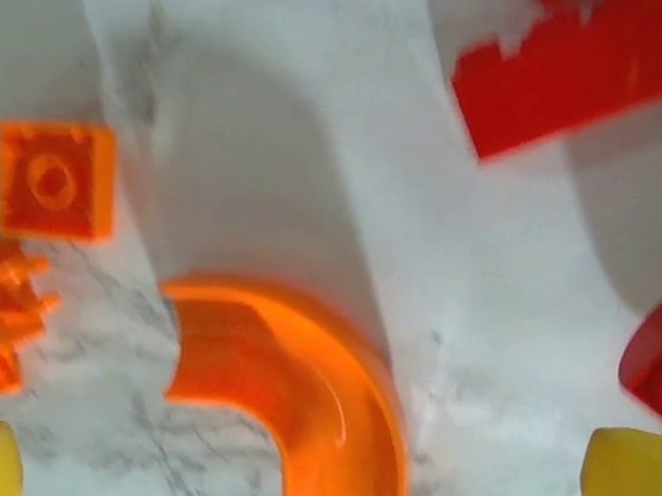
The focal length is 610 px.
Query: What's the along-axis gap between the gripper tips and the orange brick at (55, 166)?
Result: roughly 3.4 in
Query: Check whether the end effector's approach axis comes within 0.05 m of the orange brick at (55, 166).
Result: no
